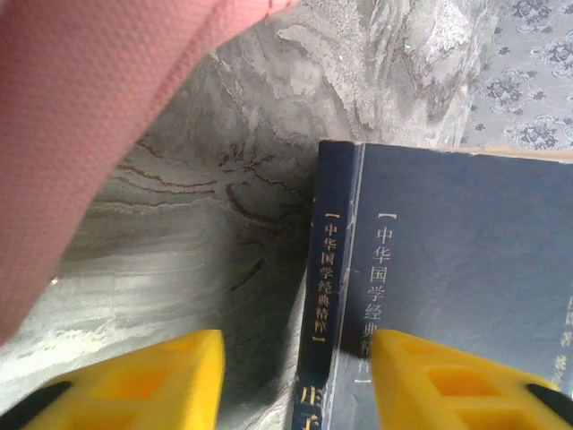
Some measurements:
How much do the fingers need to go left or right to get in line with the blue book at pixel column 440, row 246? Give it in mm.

From here, 40 mm right.

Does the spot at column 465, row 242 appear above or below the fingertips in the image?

The spot at column 465, row 242 appears above the fingertips in the image.

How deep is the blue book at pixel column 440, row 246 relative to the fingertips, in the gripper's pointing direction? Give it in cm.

The blue book at pixel column 440, row 246: 1.6 cm.

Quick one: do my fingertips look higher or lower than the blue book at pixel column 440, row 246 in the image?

The fingertips are lower in the image.

